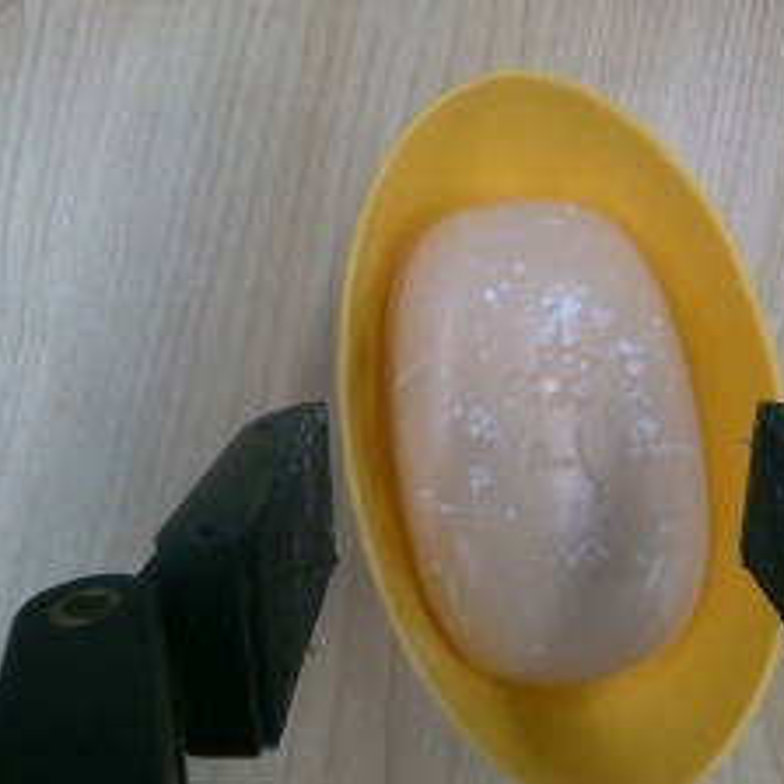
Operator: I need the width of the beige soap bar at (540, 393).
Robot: 5.0cm.
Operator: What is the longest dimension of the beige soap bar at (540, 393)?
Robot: 8.4cm.
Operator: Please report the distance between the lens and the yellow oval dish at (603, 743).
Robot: 12.9cm.
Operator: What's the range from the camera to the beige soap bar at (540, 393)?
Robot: 12.1cm.
